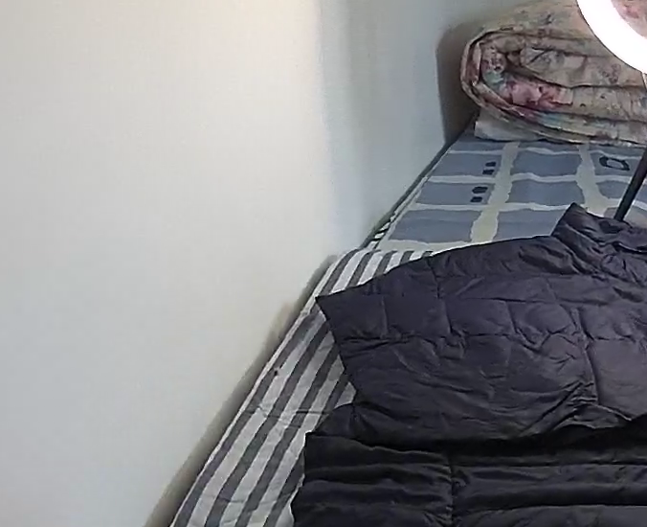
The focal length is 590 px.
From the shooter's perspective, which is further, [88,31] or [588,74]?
[588,74]

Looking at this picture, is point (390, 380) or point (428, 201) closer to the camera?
point (390, 380)

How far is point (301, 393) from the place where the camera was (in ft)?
1.620

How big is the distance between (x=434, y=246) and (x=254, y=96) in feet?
1.164

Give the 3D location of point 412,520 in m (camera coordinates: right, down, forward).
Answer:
(0.049, 0.151, 0.323)

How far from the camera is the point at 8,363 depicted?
29.5 cm

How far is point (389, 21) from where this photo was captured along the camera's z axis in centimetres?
88.0

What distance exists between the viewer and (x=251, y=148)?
21.42 inches

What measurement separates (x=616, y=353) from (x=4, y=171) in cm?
44.7

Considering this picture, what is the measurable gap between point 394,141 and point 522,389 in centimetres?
62.3

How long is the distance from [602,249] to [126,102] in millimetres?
505

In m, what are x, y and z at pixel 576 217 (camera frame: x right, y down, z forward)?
(0.289, -0.060, 0.642)

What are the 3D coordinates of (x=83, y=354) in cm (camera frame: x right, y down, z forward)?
(-15.6, 4.9, 35.4)

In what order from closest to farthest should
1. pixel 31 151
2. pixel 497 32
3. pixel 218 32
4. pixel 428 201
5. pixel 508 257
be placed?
pixel 31 151
pixel 218 32
pixel 508 257
pixel 428 201
pixel 497 32

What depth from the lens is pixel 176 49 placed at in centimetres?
42.9

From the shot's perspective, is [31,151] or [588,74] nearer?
[31,151]

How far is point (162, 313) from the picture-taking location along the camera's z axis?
43.2 centimetres

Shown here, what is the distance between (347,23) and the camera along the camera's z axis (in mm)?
733

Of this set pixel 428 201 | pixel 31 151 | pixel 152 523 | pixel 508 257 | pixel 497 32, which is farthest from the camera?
pixel 497 32

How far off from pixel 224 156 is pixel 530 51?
0.879 metres

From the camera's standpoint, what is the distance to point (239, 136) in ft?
1.729

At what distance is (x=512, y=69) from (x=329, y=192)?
2.253 ft

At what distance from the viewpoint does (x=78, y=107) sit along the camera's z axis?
0.344 m
